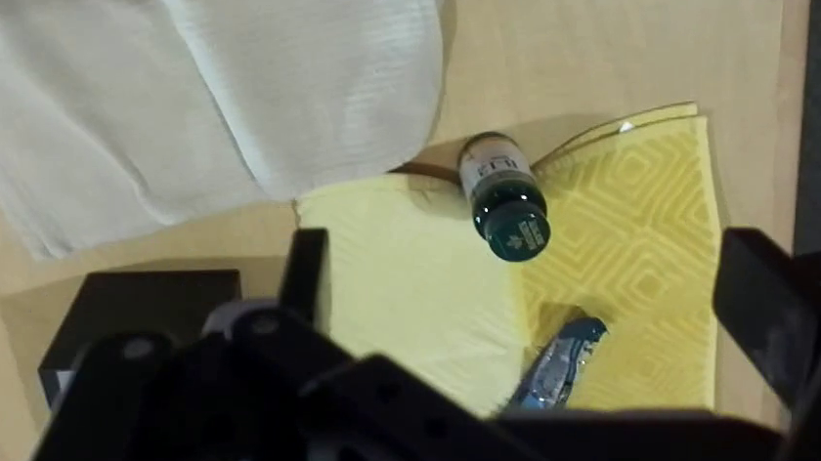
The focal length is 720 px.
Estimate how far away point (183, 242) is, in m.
0.565
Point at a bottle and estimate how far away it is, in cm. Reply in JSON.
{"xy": [499, 183], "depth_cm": 47.2}
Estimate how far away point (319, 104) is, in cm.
50.0
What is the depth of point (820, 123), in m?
0.885
